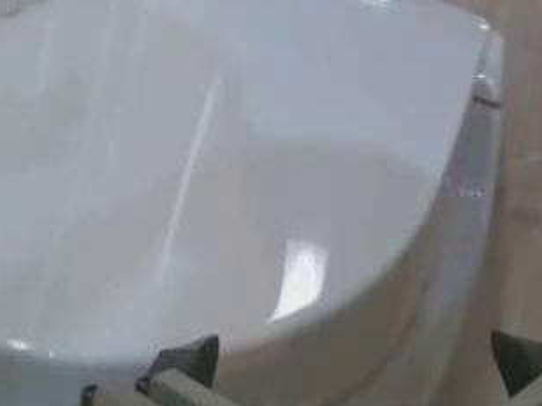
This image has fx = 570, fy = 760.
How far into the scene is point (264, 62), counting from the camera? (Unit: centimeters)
47.2 centimetres
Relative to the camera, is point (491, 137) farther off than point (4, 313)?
yes
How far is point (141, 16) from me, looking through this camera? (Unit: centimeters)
50.6 centimetres
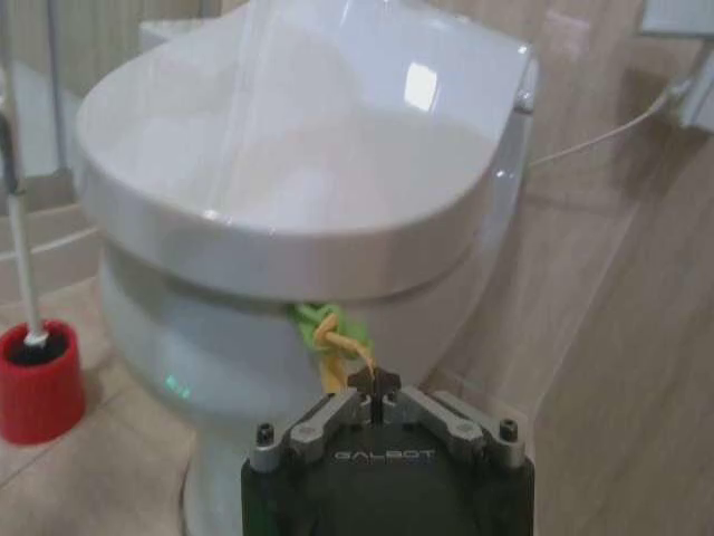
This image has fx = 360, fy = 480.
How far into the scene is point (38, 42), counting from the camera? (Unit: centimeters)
68.6 centimetres
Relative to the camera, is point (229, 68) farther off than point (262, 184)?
yes
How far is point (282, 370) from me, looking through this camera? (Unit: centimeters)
24.9 centimetres
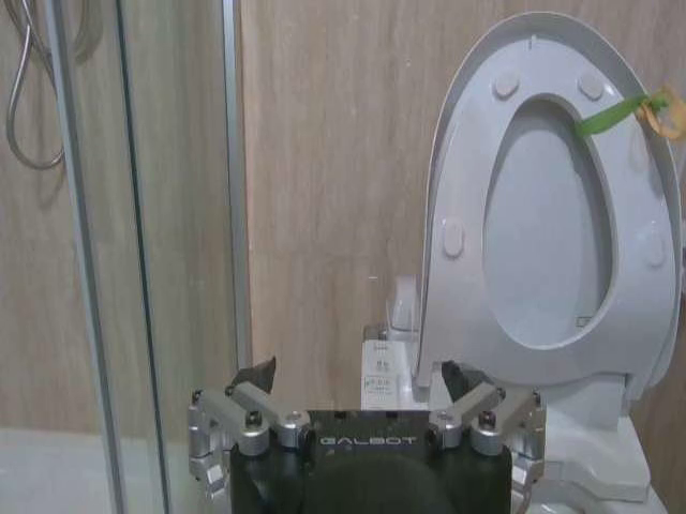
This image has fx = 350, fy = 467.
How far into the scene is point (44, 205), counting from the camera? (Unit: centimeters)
90.5 centimetres
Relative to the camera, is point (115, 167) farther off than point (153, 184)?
no
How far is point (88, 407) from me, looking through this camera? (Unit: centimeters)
100.0 centimetres
